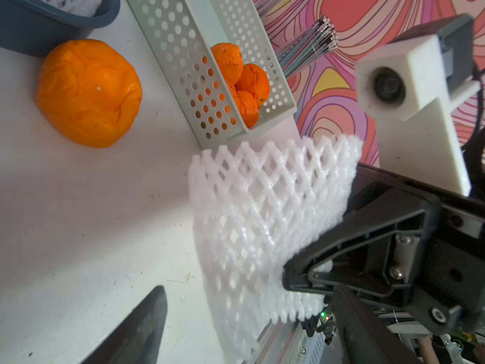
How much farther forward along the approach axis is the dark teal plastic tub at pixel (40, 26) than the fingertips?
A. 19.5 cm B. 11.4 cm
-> B
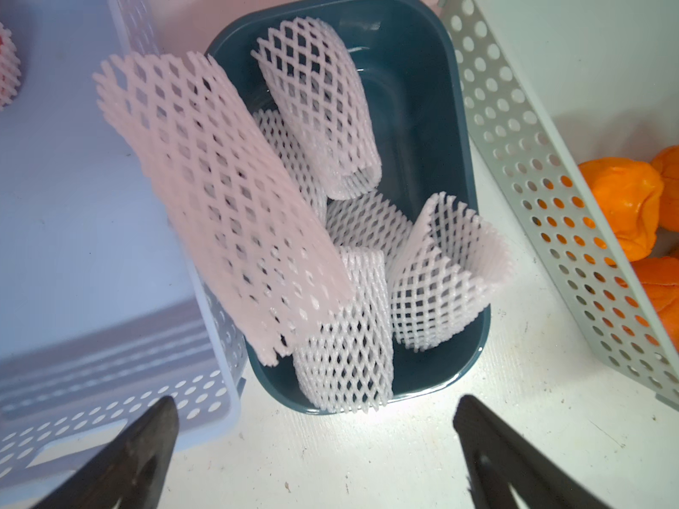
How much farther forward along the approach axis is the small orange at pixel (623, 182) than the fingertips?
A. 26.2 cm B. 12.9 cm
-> B
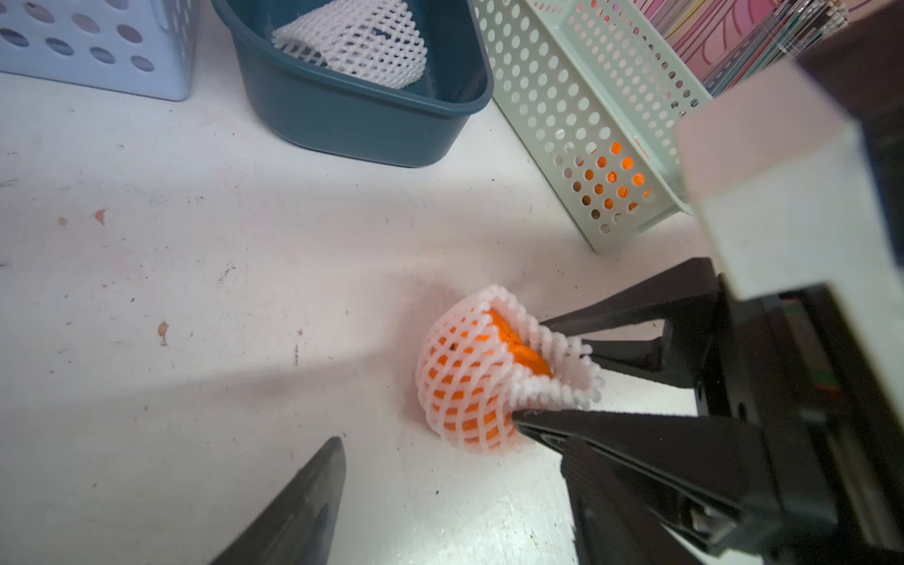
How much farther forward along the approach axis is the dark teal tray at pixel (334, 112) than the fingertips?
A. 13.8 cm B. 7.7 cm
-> A
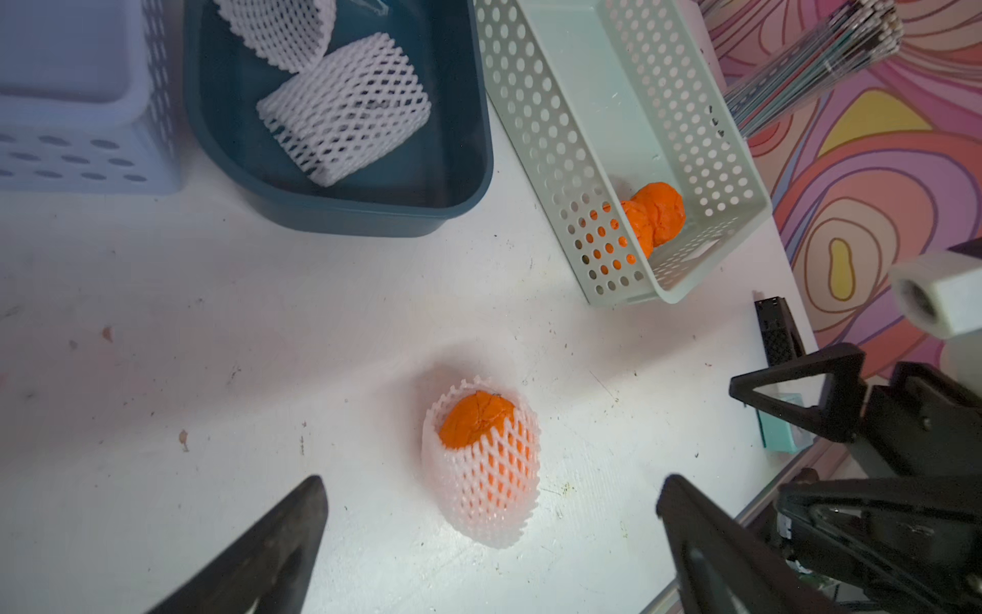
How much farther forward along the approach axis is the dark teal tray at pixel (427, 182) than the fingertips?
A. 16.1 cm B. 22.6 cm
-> B
